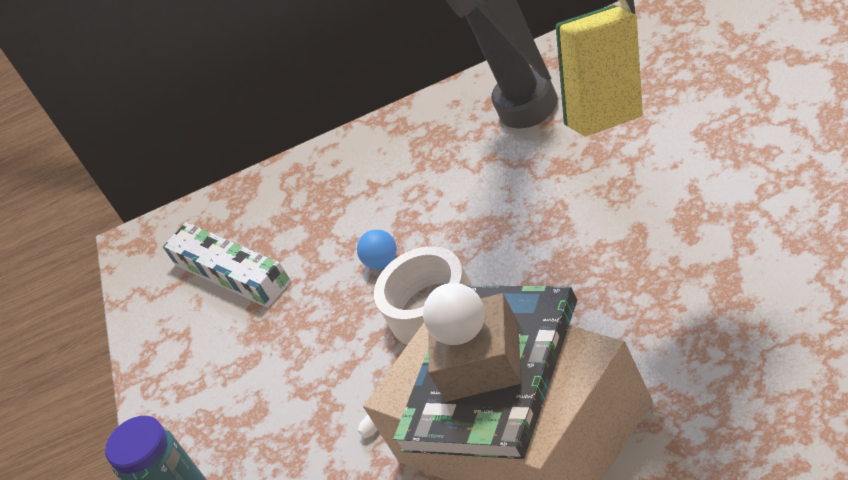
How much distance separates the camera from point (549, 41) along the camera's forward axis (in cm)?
226.5

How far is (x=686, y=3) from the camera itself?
2.220m

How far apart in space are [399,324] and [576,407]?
29.9 cm

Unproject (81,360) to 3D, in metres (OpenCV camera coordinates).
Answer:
(-0.611, 0.215, 3.395)

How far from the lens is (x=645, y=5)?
2.245 m

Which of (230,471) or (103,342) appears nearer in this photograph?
(230,471)

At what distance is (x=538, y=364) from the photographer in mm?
1770

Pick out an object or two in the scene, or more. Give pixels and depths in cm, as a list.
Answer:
- jar (148, 452): 183.8 cm
- box (479, 355): 174.1 cm

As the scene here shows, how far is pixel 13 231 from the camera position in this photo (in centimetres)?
372.5

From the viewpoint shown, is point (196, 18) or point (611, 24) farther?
point (196, 18)

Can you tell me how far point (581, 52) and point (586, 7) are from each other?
752 millimetres

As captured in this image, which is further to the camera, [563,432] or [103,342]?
[103,342]

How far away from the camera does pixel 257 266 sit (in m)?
2.134

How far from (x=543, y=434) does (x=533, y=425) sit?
0.013 m

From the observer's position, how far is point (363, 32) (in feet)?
7.947

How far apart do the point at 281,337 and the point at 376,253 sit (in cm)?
14.1

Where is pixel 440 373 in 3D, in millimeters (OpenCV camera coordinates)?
(15, 123, 1751)

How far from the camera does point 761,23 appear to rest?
214.9 cm
